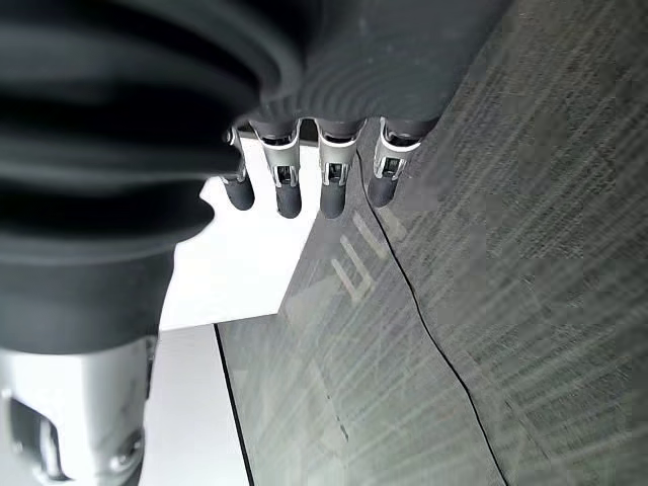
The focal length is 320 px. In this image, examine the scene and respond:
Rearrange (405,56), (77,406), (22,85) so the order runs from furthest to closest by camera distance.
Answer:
(77,406), (405,56), (22,85)

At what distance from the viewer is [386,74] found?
0.064 meters

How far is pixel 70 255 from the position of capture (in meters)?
0.049

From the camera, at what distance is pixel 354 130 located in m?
0.109

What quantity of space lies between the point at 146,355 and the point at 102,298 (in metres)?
0.031

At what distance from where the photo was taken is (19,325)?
61 millimetres

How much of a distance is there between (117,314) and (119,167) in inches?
1.35

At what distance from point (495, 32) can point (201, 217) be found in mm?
859

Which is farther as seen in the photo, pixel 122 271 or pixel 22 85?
pixel 122 271

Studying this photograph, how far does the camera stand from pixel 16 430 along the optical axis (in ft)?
0.401

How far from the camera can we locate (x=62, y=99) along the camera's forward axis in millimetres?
40

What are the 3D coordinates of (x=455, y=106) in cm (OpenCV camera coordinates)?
(35.1, -36.9, 76.8)

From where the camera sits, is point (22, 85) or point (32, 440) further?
point (32, 440)

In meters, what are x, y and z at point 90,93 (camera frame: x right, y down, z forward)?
(-0.028, -0.021, 0.041)

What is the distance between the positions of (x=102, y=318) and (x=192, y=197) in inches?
1.21

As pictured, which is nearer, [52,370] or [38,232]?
[38,232]

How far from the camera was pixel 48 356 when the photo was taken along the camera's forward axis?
6.8cm

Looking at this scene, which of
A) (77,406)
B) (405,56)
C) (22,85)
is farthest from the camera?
(77,406)

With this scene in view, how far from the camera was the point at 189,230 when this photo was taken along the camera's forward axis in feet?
0.198

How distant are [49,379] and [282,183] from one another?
146 mm

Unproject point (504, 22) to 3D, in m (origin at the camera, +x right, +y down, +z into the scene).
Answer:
(0.394, -0.479, 0.638)

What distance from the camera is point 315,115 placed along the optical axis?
0.077m
